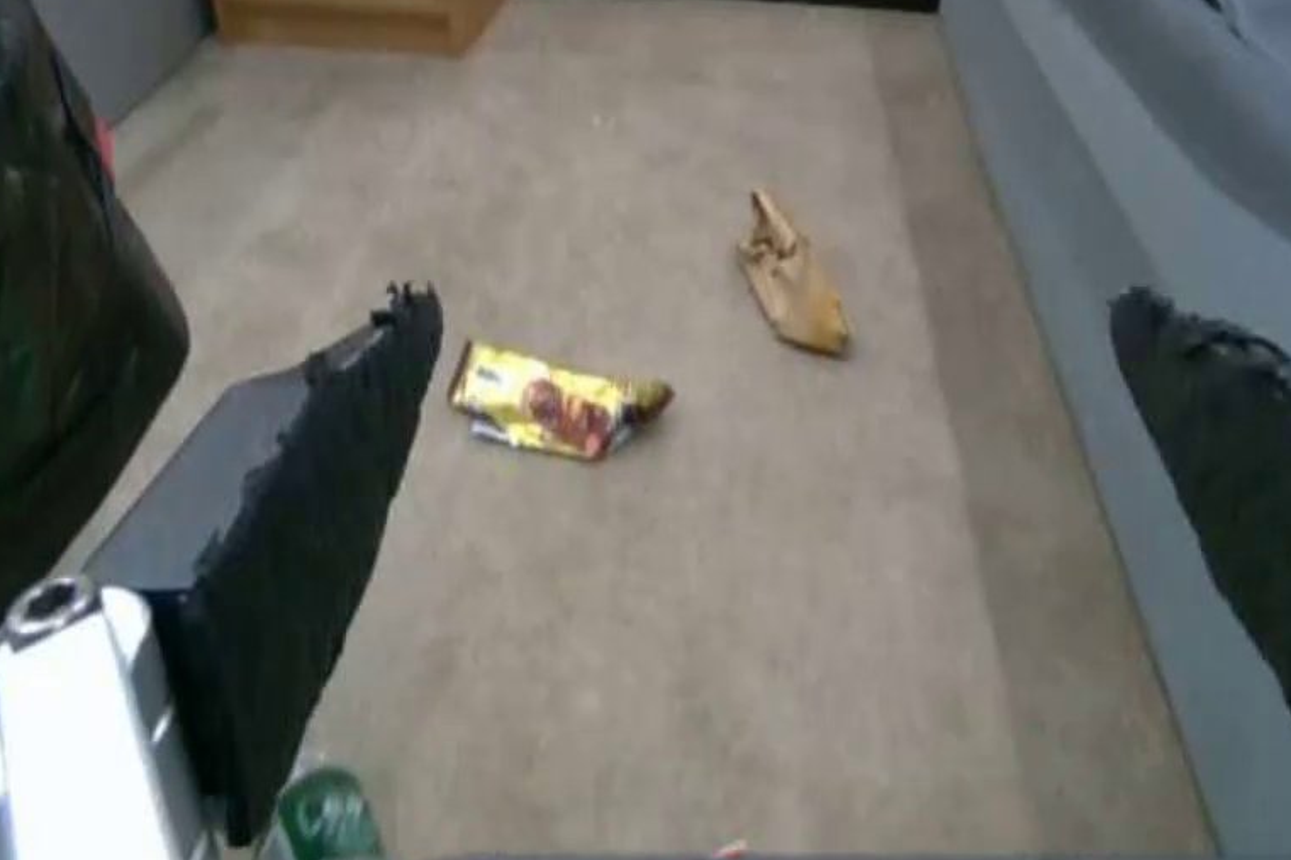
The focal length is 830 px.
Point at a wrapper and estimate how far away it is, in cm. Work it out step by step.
Location: (558, 404)
Edge pixels: (452, 384), (641, 426)
Apparent span = √((641 - 452)² + (426 - 384)²) = 194 px
Physical span ≈ 17.8 cm
Distance from the camera = focal length × physical span / apparent span = 830 × 17.8 / 194 = 76.2 cm
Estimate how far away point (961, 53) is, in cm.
126.8
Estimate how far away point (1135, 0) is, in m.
0.658
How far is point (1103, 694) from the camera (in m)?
0.580
